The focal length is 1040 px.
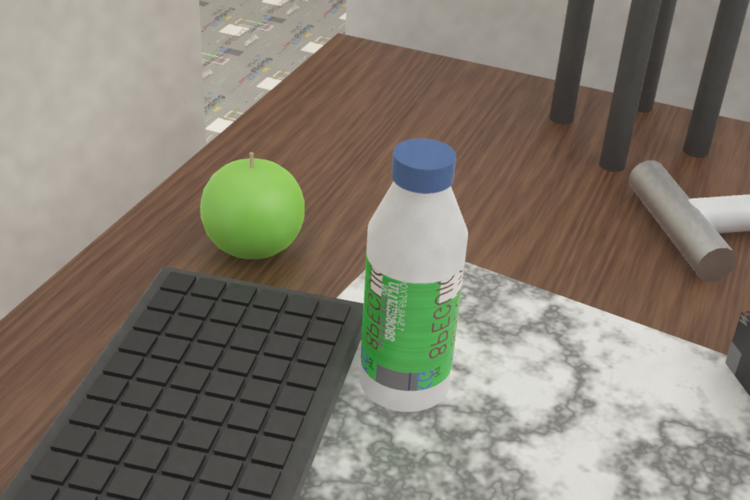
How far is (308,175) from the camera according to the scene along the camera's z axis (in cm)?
75.0

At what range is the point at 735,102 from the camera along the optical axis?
897 millimetres

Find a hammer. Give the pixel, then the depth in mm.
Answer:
(692, 219), 677 mm

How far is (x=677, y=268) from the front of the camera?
2.220 feet

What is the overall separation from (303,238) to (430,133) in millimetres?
178

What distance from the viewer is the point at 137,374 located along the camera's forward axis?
54.7 centimetres

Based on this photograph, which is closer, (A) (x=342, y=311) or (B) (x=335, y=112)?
(A) (x=342, y=311)

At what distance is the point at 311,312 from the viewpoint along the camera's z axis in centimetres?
59.3

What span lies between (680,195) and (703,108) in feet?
0.364

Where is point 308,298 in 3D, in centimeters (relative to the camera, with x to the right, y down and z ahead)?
(-3.9, 2.8, 60.3)

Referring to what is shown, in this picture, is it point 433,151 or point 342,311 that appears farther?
point 342,311

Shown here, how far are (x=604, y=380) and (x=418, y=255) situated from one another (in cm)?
15.5

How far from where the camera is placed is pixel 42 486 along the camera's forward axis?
477 mm

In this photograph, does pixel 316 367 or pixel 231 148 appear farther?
pixel 231 148

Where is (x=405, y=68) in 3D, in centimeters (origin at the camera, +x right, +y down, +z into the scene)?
(2.7, -15.9, 90.7)

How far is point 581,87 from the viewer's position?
893 mm

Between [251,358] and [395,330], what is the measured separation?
8.6cm

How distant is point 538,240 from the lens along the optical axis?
0.696 meters
